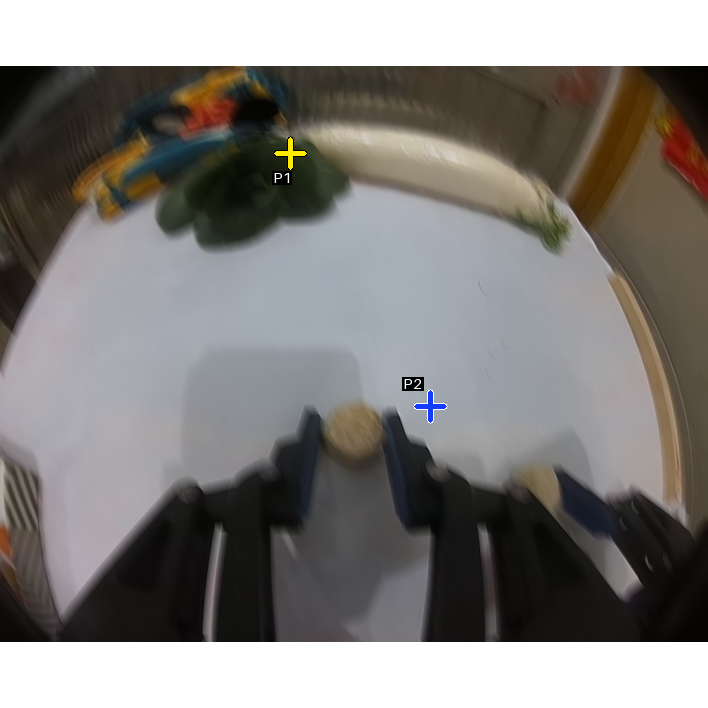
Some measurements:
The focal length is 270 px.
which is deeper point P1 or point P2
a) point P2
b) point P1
b
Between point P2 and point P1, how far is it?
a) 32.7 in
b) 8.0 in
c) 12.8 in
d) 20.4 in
b
